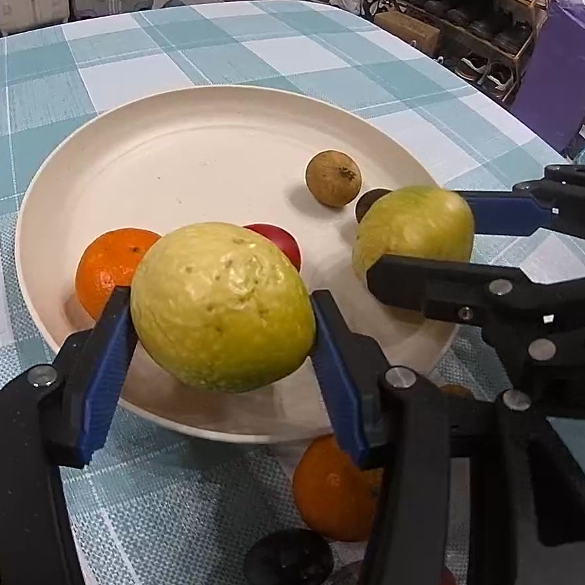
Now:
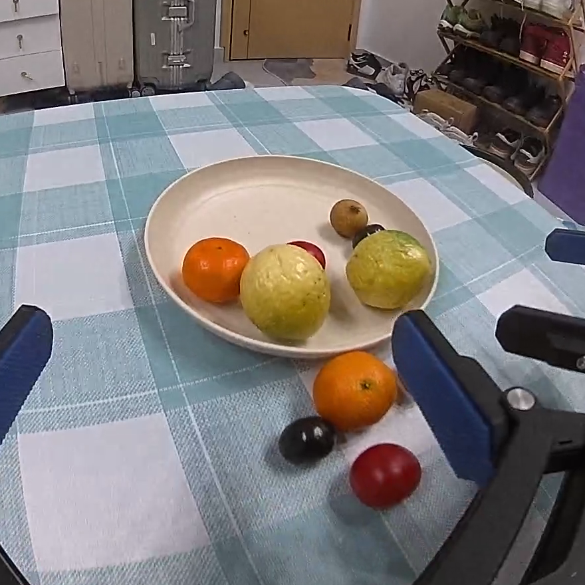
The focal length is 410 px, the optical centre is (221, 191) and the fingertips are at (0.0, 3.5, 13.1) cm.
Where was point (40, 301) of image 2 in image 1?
out of view
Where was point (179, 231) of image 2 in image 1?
[75, 212]
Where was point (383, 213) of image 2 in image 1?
[377, 165]
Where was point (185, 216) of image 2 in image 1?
[86, 186]
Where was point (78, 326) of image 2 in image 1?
out of view
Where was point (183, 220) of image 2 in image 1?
[81, 193]
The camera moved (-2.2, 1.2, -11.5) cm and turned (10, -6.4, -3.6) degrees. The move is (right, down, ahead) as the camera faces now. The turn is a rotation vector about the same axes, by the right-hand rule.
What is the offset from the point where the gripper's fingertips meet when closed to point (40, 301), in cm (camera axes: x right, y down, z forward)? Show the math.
In image 1: out of view, so can't triangulate
Depth: about 27.0 cm
Right of the camera: about -13.2 cm
Down from the camera: about 8.1 cm
Offset = (right, down, depth) - fingertips = (-13.2, 8.1, 27.0) - (0.0, 3.5, 13.1) = (-13.2, 4.6, 13.9) cm
Between the fingers? no
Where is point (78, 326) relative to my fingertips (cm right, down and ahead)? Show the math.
In image 1: out of view, so can't triangulate
Depth: about 25.6 cm
Right of the camera: about -9.7 cm
Down from the camera: about 9.2 cm
Offset = (right, down, depth) - fingertips = (-9.7, 9.2, 25.6) - (0.0, 3.5, 13.1) = (-9.7, 5.7, 12.5) cm
Between the fingers? no
